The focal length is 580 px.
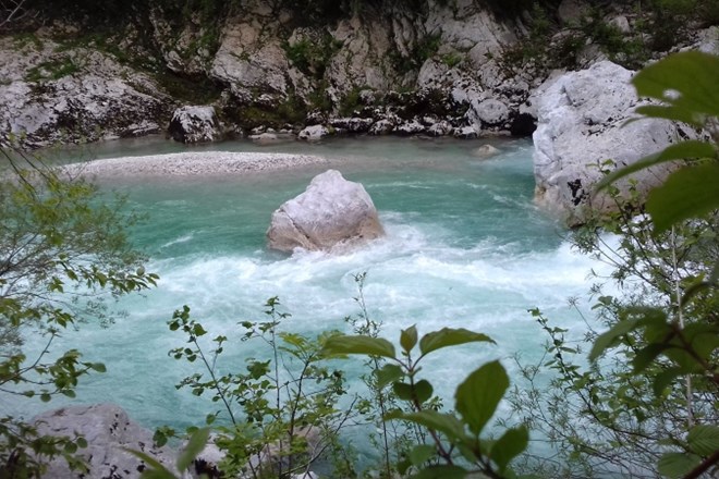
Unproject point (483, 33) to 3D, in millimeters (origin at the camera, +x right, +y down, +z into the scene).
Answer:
(3912, -6532, 18234)

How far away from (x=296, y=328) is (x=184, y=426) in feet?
5.10

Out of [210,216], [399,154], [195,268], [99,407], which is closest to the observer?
[99,407]

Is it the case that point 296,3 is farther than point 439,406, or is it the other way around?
point 296,3

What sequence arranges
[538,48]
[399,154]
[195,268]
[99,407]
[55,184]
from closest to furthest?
1. [55,184]
2. [99,407]
3. [195,268]
4. [399,154]
5. [538,48]

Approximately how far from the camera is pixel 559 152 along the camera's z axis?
9.21 metres

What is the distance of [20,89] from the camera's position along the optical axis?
17.8m

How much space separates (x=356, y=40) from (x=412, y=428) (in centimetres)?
1857

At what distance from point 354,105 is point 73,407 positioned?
16.6 metres

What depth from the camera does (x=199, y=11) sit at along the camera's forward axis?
21.5 metres

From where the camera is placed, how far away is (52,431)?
8.97 feet

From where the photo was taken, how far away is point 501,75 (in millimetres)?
17188

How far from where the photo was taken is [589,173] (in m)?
8.25

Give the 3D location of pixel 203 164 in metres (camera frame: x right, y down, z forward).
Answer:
(-3.60, -1.72, 13.26)

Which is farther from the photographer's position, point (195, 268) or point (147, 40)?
point (147, 40)

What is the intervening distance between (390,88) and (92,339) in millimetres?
15095

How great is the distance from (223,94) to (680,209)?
20.5 metres

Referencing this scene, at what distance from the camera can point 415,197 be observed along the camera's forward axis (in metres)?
10.1

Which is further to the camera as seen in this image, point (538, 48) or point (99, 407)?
point (538, 48)

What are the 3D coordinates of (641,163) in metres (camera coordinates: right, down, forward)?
(0.16, -0.04, 0.33)

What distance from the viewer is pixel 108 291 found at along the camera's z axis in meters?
6.37

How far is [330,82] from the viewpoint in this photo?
770 inches

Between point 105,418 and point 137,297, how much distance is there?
3.70 metres
